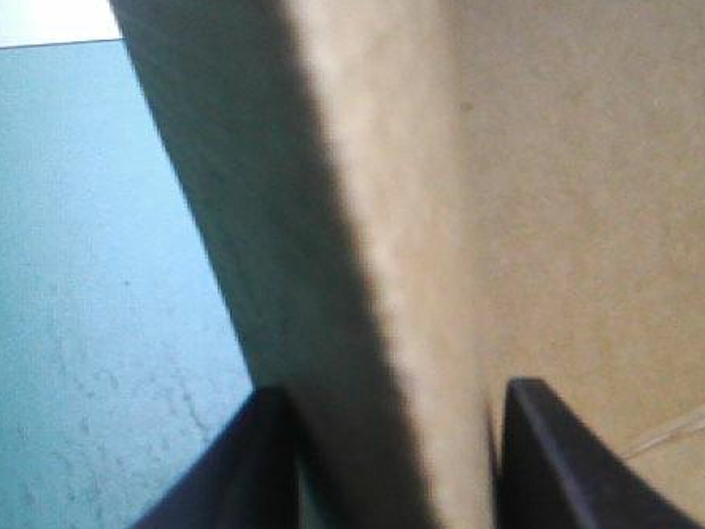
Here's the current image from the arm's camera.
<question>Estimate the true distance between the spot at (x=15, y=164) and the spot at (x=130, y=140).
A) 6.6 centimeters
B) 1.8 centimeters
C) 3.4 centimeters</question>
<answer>A</answer>
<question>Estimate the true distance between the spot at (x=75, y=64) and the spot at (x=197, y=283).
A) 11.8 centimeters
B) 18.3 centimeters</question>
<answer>B</answer>
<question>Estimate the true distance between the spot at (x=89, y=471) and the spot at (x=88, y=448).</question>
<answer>1.1 centimeters</answer>
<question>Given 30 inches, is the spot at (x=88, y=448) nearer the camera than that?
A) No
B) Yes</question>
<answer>B</answer>
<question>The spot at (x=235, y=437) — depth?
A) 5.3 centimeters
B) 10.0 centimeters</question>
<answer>B</answer>
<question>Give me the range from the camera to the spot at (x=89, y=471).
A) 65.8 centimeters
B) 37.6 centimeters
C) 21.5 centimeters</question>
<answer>B</answer>
